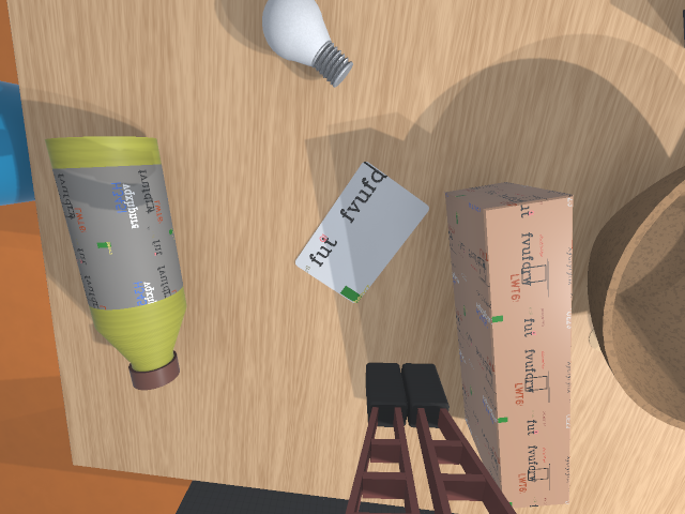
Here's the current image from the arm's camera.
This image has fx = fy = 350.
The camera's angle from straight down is 17 degrees.
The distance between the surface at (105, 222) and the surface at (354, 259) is 149 millimetres.
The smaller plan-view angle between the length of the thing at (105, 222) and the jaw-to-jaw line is 87 degrees.
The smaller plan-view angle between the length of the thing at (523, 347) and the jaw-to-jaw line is 80 degrees.
